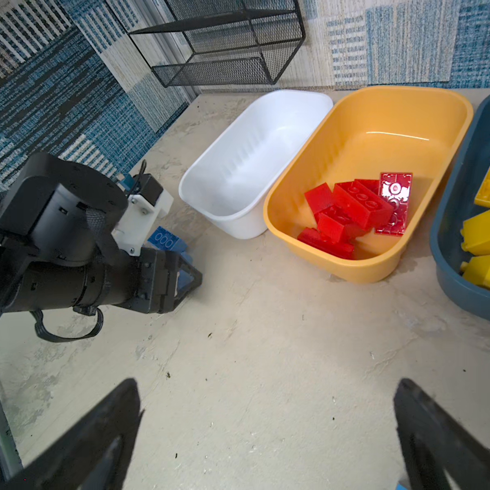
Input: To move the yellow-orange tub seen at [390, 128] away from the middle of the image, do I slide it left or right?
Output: right
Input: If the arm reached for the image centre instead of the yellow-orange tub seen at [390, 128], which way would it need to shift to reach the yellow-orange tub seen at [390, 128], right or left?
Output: right
